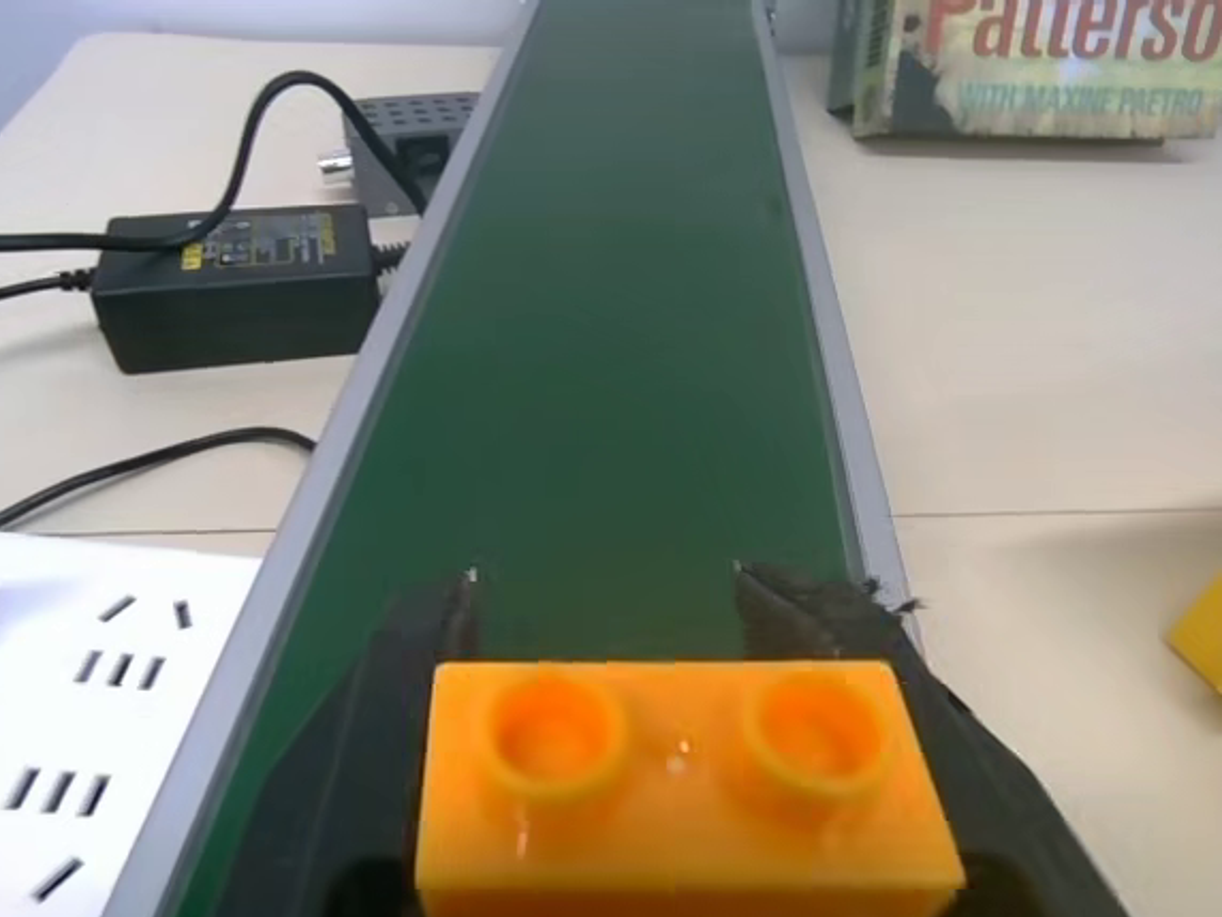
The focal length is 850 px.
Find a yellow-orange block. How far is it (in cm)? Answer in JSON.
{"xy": [674, 832], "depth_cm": 5.6}
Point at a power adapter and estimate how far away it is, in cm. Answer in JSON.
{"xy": [278, 283], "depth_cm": 27.9}
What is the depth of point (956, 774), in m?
0.068
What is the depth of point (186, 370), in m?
0.293
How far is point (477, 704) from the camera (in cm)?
6.2
